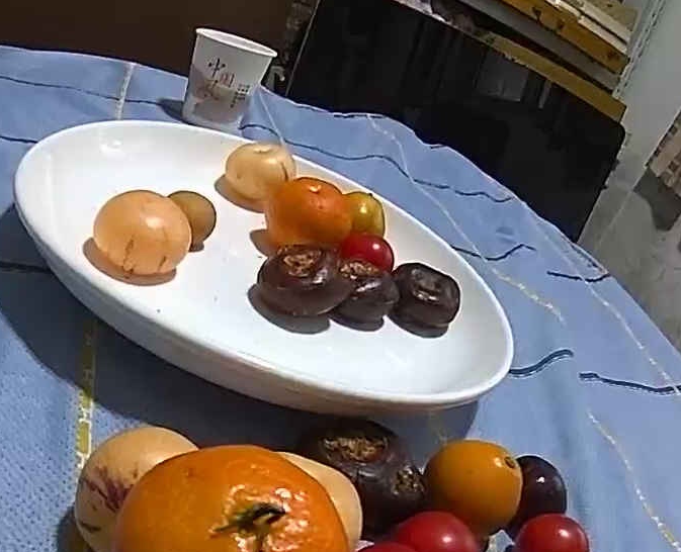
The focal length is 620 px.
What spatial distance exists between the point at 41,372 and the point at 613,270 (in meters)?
1.844

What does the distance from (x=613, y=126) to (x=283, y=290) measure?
171.3 centimetres

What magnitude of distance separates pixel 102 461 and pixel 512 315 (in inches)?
13.79

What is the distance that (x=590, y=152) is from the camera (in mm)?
1717

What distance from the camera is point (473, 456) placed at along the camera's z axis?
21.2cm

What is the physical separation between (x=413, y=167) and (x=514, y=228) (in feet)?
0.448

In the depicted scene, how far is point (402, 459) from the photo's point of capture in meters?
0.210

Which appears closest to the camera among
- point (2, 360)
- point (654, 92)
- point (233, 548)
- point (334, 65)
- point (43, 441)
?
point (233, 548)

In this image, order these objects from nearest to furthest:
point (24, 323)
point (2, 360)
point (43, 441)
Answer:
point (43, 441), point (2, 360), point (24, 323)

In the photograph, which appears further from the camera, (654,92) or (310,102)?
(654,92)

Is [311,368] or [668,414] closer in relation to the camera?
[311,368]

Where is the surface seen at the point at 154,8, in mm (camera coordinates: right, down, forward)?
(-367, -601, 1229)

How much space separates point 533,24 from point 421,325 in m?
1.509

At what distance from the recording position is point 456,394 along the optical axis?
9.13 inches

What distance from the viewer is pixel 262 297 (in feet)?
0.953

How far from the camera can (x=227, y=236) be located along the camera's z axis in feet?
1.099

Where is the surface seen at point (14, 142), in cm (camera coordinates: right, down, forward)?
(-20.7, -9.8, 36.6)

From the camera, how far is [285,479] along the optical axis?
10.8 centimetres

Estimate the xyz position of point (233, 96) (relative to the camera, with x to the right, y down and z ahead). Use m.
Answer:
(-0.087, -0.159, 0.524)

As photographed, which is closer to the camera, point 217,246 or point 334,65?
point 217,246

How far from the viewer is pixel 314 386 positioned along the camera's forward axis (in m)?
0.198

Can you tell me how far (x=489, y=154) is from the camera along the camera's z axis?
160.2 centimetres

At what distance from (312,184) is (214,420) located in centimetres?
16.1
